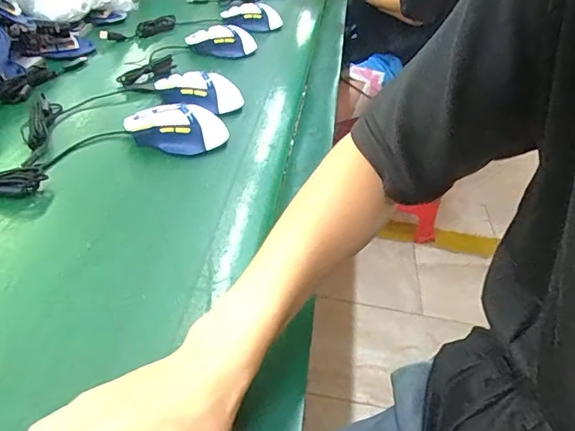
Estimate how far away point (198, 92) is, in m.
0.653
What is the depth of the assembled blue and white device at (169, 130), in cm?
59.1
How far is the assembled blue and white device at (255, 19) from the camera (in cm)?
97.4
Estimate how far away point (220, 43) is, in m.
0.823
